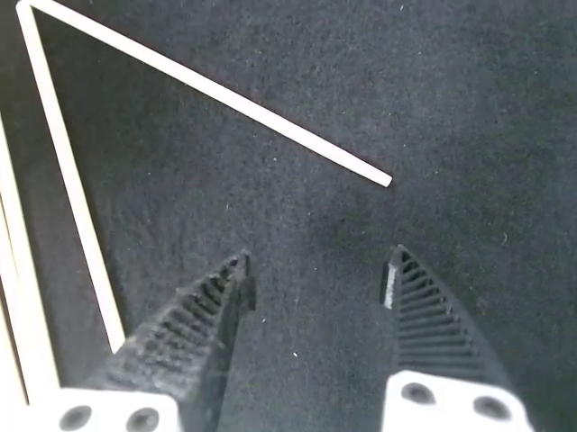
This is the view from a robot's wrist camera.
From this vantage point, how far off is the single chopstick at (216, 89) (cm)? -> About 17.2 centimeters.
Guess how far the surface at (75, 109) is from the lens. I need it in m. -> About 0.173 meters.
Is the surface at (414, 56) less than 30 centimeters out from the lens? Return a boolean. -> True
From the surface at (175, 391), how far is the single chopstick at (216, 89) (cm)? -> About 12.6 centimeters.
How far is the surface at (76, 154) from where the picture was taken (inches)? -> About 6.8 inches.
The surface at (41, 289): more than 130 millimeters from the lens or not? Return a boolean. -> True
